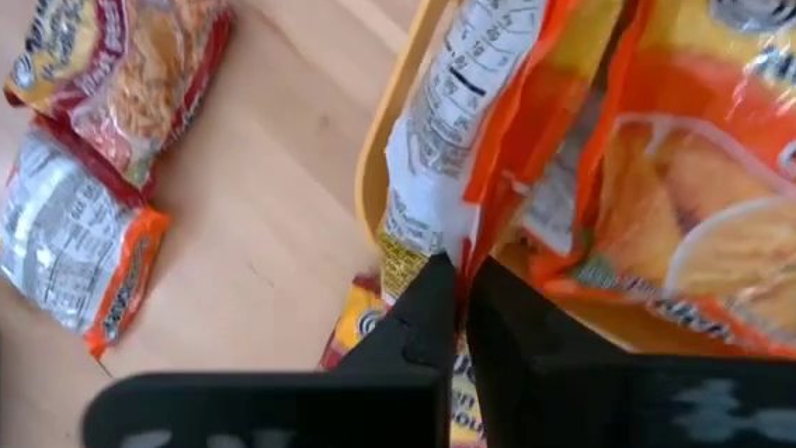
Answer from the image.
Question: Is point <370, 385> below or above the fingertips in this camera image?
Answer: Below

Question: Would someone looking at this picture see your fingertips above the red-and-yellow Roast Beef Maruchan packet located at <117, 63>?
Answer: No

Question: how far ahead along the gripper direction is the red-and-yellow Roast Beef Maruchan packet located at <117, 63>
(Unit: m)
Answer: Around 0.16 meters

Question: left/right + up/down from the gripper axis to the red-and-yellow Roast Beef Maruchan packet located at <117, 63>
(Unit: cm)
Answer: 17 centimeters left, then 4 centimeters up

